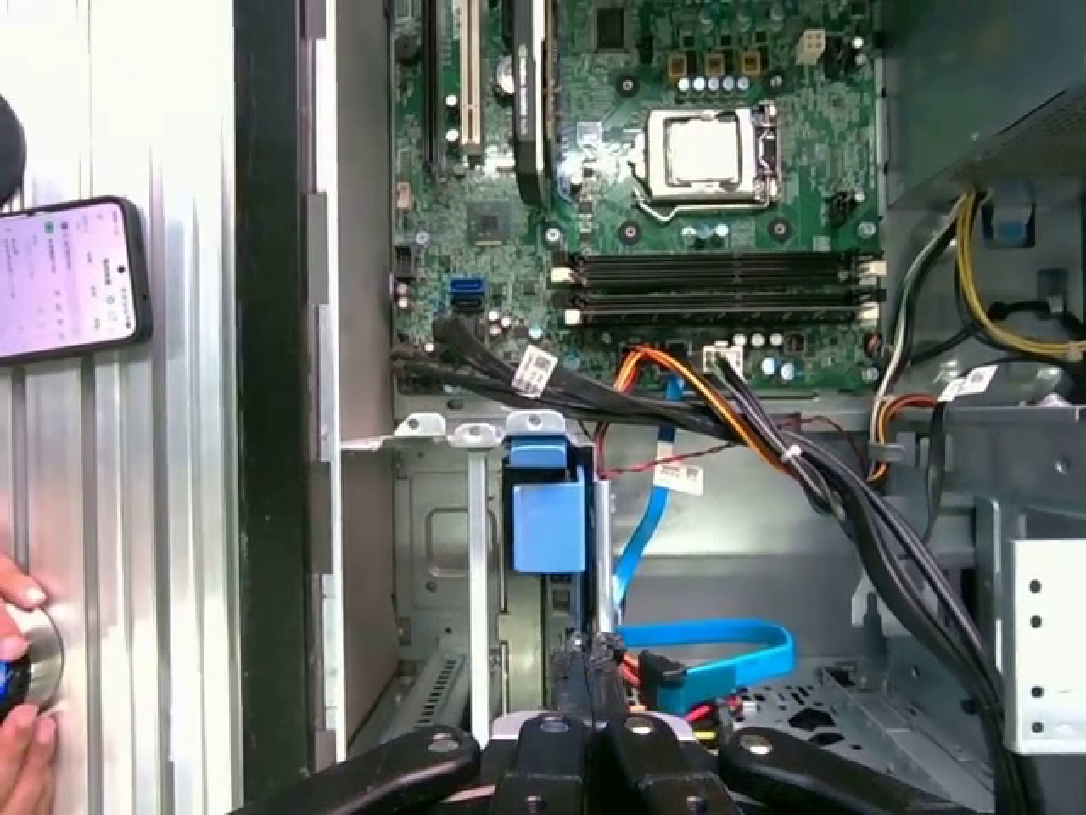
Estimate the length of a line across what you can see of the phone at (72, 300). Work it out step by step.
Real size ~ 7.9 cm
Opposite edges: (61, 205), (78, 353)
Apparent size = sqrt((78 - 61)**2 + (353 - 205)**2) = 149 px
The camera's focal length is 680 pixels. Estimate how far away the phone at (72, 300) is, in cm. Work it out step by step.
Distance = focal length * real size / apparent size = 680 * 7.9 / 149 = 36.1 cm
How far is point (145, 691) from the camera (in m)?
0.362
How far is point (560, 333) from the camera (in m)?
0.336
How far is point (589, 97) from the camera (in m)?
0.338
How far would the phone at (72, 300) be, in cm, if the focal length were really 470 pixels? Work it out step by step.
Distance = focal length * real size / apparent size = 470 * 7.9 / 149 = 24.9 cm
